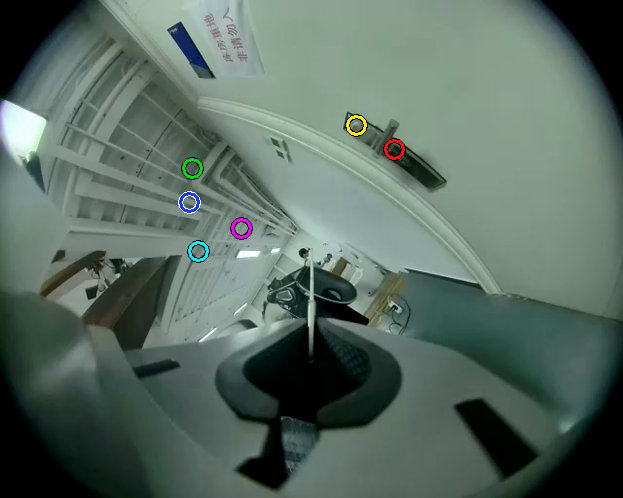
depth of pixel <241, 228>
266.1 centimetres from the camera.
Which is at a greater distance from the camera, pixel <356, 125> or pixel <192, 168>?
Pixel <192, 168>.
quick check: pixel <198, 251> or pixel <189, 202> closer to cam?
I'd say pixel <189, 202>.
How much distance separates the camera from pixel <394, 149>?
It's 32.2 centimetres away.
